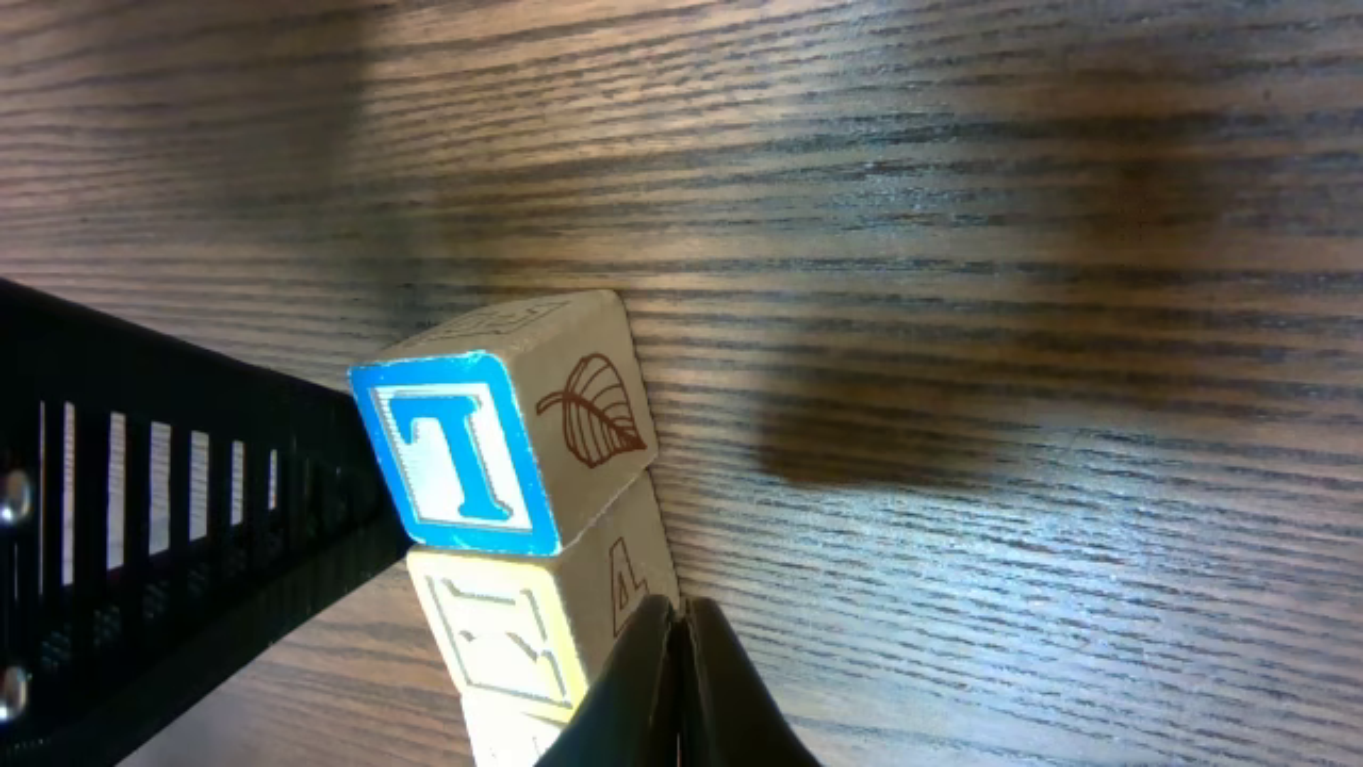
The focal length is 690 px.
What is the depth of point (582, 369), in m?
0.100
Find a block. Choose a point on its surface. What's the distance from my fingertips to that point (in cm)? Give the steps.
Where the fingertips would meet: at (674, 634), depth ≈ 9.5 cm
Block: at (503, 405), depth ≈ 8.8 cm
Ahead = object depth − fingertip depth = 8.8 − 9.5 = -0.7 cm
Right of the fingertips ≈ -2.2 cm
Down from the fingertips ≈ -3.2 cm
Straight-line distance = √(ahead² + right² + down²) = √((-0.7)² + (-2.2)² + (-3.2)²) = 3.9 cm
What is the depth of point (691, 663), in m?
0.074
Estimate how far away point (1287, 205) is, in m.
0.072
